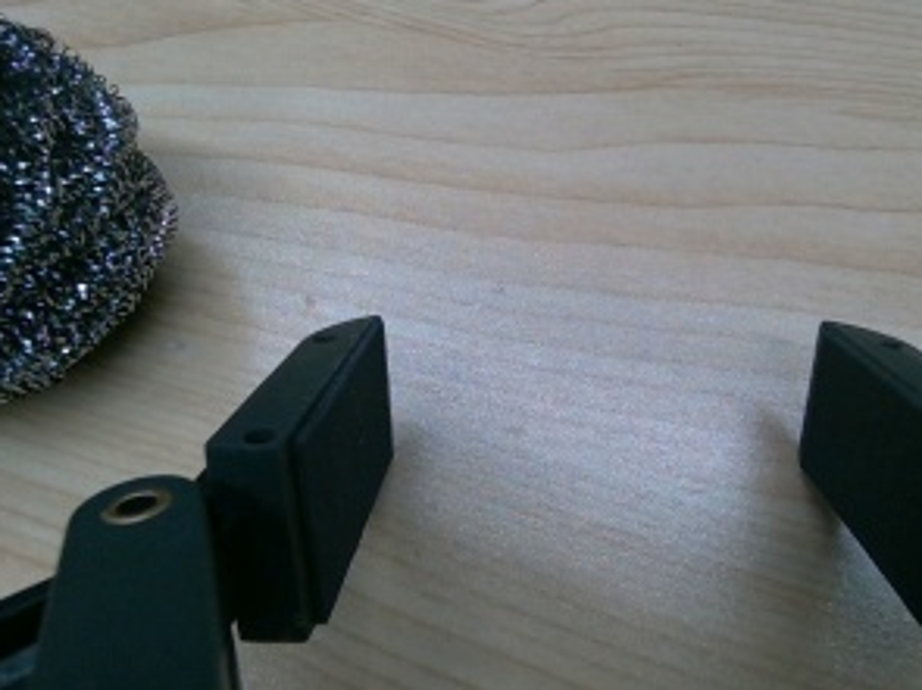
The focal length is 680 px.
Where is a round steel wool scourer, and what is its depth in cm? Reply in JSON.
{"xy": [26, 198], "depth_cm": 8.5}
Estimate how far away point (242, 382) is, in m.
0.111
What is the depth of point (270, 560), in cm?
6.5
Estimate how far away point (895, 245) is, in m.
0.126
